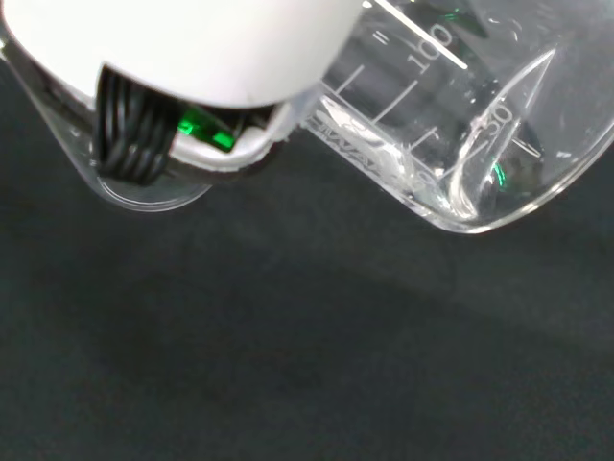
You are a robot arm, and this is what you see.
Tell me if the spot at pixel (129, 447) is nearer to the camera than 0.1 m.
No.
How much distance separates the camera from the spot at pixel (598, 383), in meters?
0.239
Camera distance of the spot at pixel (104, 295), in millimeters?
233
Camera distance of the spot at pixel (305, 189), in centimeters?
25.9
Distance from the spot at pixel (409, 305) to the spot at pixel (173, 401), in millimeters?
101
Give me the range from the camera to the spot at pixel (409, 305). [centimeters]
24.4
